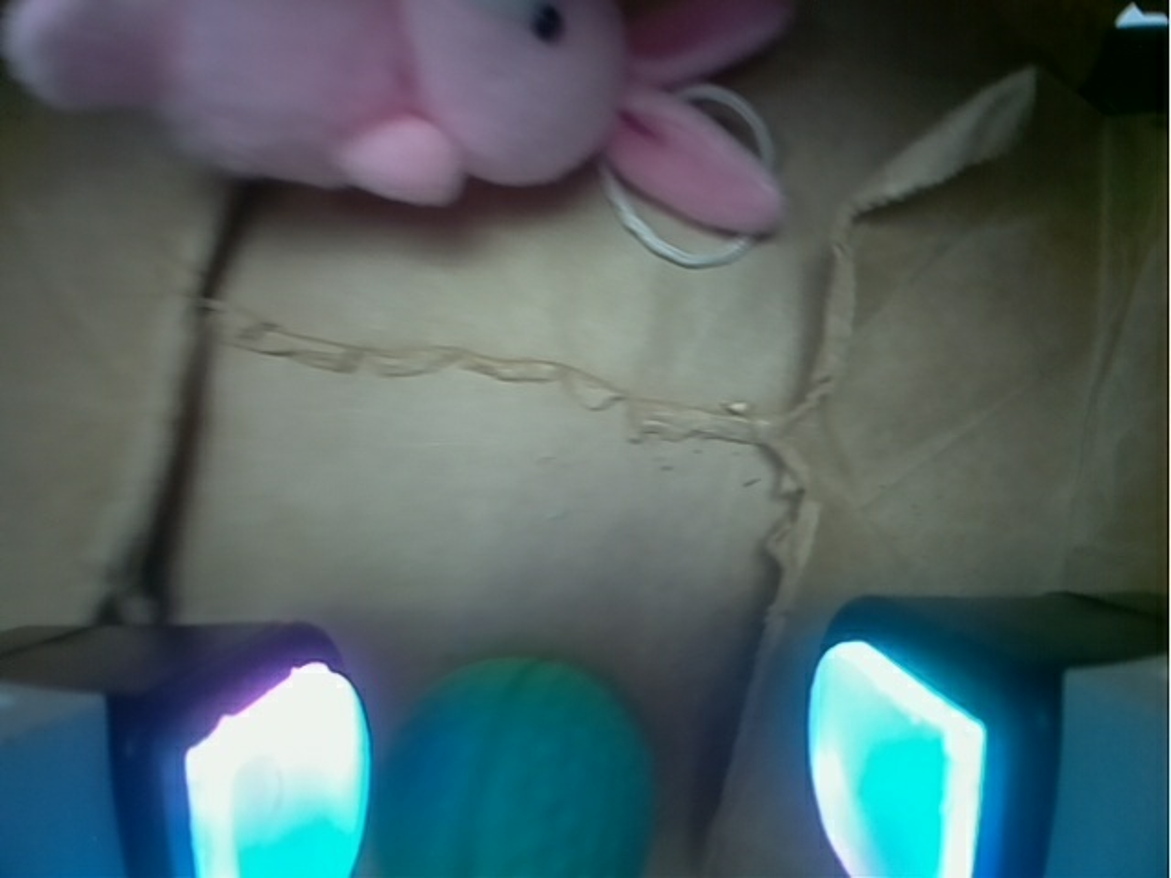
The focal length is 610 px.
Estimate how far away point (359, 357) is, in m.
0.107
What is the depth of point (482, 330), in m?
0.108
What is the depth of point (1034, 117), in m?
0.095
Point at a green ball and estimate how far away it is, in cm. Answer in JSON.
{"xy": [518, 769], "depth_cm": 7.4}
